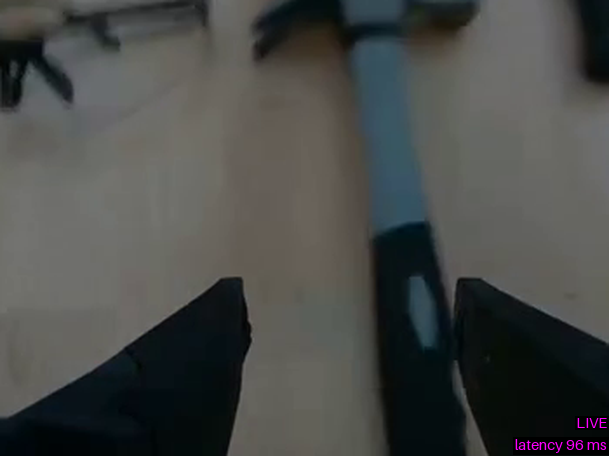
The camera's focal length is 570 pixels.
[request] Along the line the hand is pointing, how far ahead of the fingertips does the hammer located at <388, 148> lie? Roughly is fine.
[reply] About 12 cm
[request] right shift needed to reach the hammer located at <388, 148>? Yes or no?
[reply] Yes
